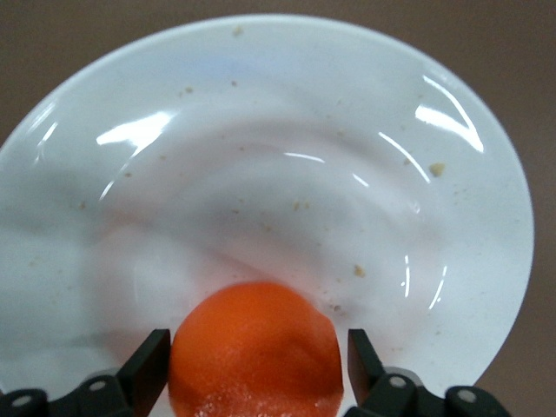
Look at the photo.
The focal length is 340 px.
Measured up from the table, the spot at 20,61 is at 0 centimetres.
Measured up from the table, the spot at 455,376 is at 3 centimetres.
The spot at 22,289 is 2 centimetres above the table.
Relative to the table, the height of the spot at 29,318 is 2 centimetres.
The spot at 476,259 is 2 centimetres above the table.
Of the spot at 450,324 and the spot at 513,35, the spot at 450,324 is higher.
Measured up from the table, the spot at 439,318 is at 2 centimetres.
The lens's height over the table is 14 centimetres.
